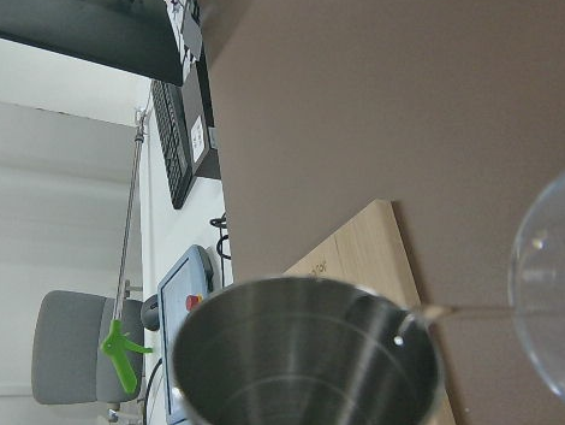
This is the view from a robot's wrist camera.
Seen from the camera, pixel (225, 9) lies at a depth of 88.2 cm.
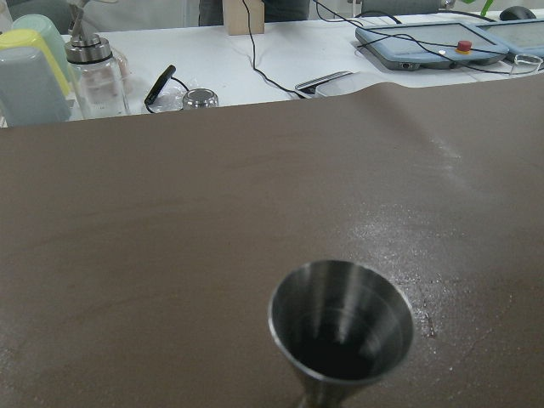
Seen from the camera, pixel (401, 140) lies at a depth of 43.5 cm.
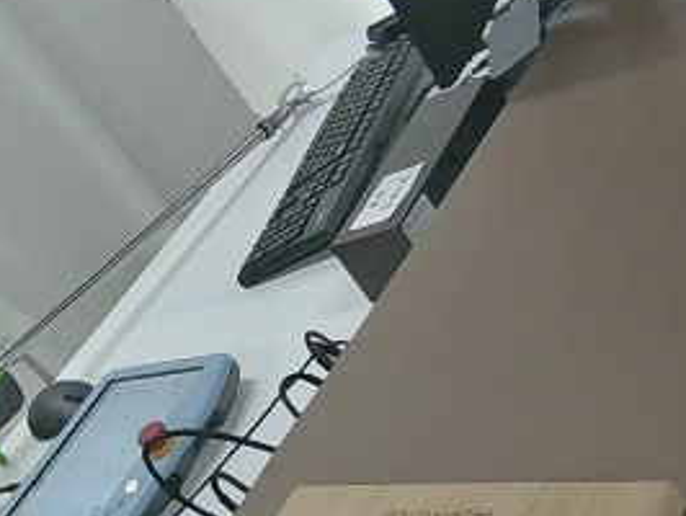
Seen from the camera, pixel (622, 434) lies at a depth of 58.8 cm.
